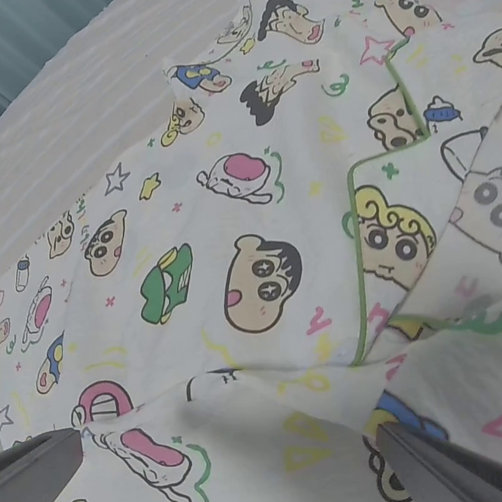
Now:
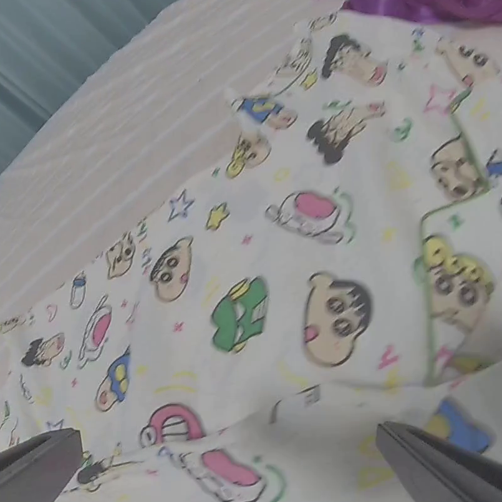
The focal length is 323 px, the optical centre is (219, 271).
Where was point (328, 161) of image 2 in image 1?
[260, 122]
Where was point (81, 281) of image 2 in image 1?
[25, 264]
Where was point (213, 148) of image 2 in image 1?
[152, 120]
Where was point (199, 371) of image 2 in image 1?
[128, 347]
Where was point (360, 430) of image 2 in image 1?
[288, 404]
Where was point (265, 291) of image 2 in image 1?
[191, 258]
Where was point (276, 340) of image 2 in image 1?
[200, 308]
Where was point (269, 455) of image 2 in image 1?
[191, 432]
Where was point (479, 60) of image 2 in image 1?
[421, 11]
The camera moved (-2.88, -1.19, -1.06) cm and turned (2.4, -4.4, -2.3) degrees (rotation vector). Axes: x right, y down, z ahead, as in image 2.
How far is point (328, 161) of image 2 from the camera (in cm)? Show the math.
Same point in image 1: (260, 122)
Lens distortion: too large to triangulate
Depth by eye ≈ 20.9 cm
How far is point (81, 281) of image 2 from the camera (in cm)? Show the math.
Same point in image 1: (25, 264)
Lens distortion: too large to triangulate
Depth by eye ≈ 32.9 cm
